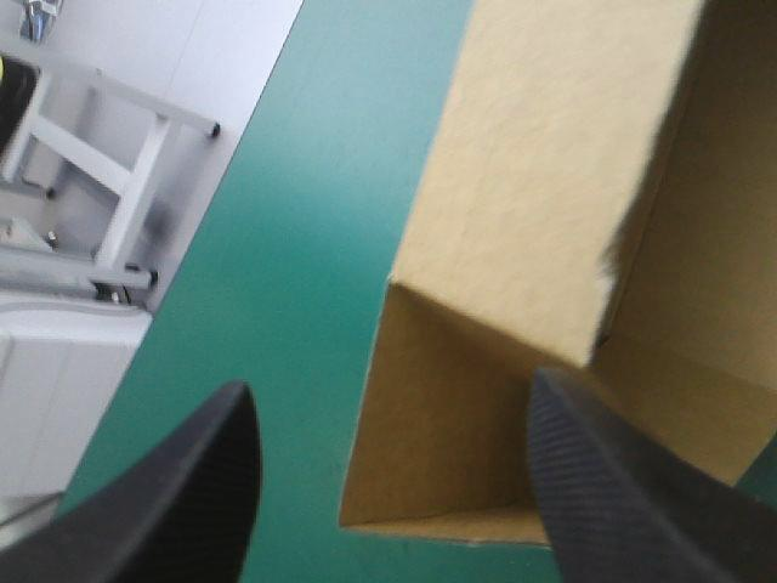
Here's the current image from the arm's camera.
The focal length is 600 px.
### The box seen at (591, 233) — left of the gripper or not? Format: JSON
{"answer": false}

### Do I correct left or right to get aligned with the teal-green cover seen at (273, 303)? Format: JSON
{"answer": "left"}

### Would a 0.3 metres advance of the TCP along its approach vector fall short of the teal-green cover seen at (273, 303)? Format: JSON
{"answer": true}

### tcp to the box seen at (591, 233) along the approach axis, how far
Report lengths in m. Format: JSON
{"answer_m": 0.112}

